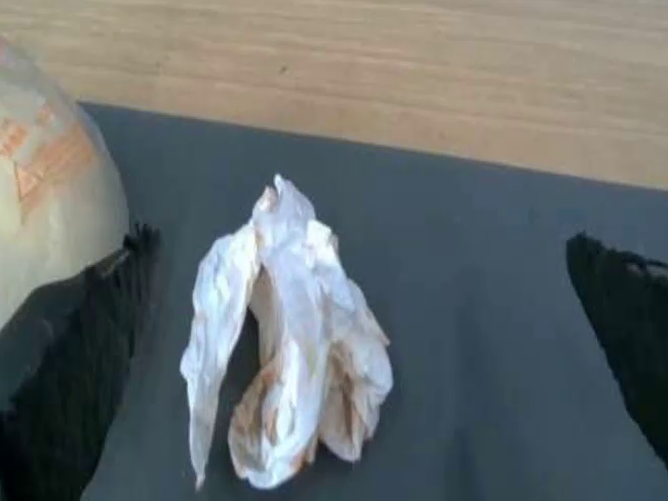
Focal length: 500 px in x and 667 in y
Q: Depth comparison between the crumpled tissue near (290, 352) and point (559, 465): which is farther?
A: point (559, 465)
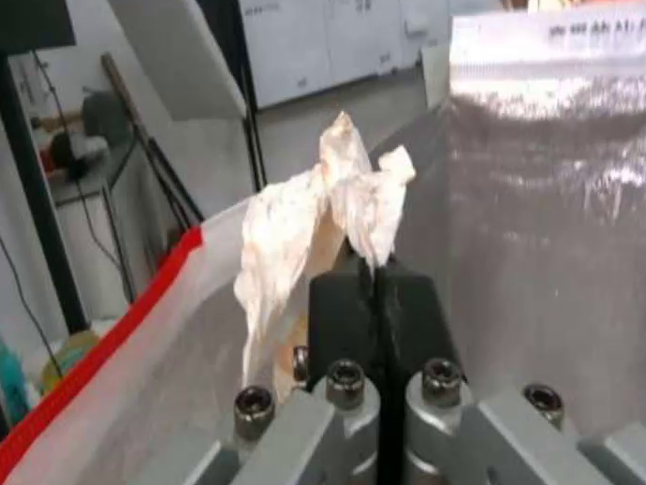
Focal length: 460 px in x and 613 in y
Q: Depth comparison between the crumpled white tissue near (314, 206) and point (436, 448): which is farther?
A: the crumpled white tissue near (314, 206)
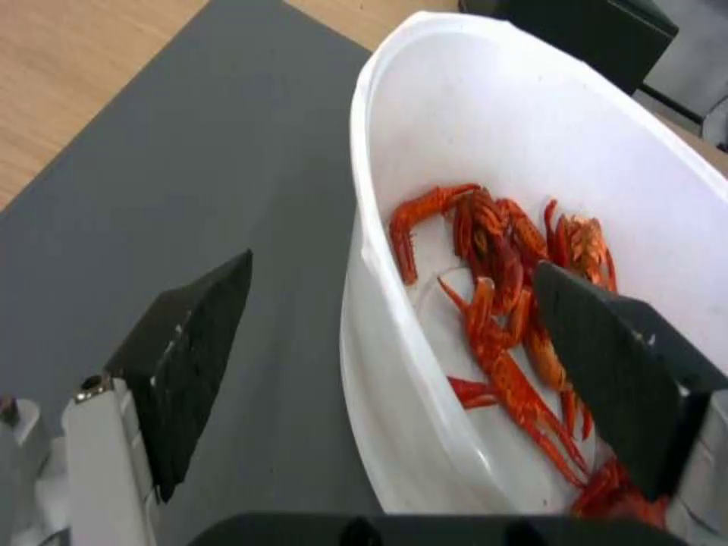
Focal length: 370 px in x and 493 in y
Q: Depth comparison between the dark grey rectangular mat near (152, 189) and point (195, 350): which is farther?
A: the dark grey rectangular mat near (152, 189)
